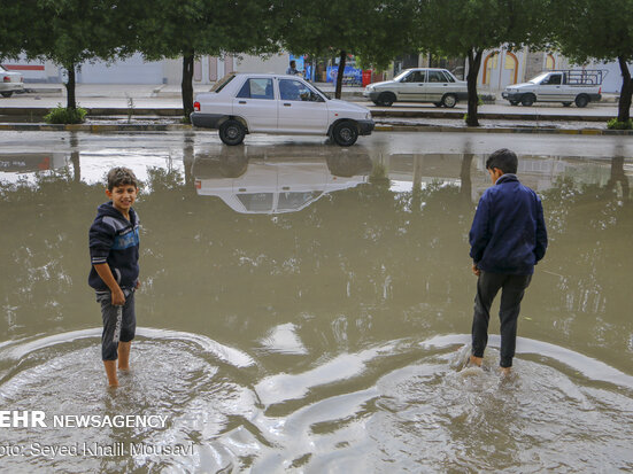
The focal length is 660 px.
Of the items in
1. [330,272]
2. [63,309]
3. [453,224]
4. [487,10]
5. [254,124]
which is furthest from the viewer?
[487,10]

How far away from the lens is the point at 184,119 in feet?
68.3

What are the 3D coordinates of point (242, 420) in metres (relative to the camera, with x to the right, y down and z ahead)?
(-0.44, 1.10, 3.95)

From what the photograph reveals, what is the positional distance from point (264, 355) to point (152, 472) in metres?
1.52

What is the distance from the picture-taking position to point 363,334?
5.26 m

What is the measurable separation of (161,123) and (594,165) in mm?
12444

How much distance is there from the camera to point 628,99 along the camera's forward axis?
2209cm

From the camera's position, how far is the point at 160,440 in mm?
3715

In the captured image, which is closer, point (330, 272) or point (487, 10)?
point (330, 272)

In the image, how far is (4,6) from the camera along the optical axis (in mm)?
17640

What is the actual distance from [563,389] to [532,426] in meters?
0.58

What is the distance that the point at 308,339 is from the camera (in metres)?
5.14

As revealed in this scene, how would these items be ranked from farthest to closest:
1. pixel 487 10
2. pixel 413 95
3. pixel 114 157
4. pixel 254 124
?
pixel 413 95, pixel 487 10, pixel 254 124, pixel 114 157

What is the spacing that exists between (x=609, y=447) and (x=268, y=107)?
13.3 meters

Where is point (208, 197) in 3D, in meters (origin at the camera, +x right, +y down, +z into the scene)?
(-1.61, -0.58, 9.84)

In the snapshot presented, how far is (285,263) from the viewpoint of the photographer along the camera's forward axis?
22.7 feet

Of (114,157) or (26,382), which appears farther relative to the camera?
(114,157)

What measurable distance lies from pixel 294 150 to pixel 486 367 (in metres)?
11.2

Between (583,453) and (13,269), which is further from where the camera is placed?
(13,269)

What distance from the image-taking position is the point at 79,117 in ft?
65.0

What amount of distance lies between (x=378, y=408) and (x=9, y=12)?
17314 mm

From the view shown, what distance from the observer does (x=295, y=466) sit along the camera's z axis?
3548 millimetres

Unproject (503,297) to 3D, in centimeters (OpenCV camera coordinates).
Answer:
(128, 42, 452)
